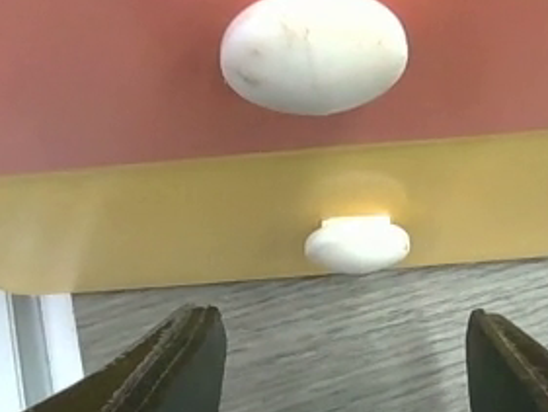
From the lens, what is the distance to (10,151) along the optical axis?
0.118m

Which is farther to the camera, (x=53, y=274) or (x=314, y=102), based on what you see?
(x=53, y=274)

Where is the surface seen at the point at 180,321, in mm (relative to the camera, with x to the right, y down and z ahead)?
(-16, 20, 137)

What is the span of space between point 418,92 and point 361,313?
98 millimetres

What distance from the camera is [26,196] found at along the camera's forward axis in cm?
14.1

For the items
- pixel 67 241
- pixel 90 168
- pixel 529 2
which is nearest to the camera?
pixel 529 2

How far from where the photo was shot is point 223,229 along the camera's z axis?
16.0cm

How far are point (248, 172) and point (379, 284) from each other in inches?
2.91

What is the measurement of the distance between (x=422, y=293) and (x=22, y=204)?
3.87 inches

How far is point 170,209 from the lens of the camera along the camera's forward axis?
149 mm

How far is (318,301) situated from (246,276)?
0.065 ft

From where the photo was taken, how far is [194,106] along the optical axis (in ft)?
0.346

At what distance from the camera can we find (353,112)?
0.359ft

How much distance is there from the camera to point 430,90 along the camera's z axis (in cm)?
10.5

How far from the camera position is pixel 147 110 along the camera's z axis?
106mm

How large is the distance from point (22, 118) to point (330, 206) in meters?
0.062

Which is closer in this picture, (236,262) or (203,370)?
(203,370)

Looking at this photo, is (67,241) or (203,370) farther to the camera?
(67,241)

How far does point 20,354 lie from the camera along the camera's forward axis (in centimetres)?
22.0

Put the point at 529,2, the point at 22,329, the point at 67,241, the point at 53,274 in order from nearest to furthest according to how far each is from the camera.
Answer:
the point at 529,2, the point at 67,241, the point at 53,274, the point at 22,329

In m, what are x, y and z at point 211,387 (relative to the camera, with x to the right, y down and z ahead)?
(-0.011, 0.034, 0.142)

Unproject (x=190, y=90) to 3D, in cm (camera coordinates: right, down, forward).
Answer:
(-1.1, -1.5, 10.2)
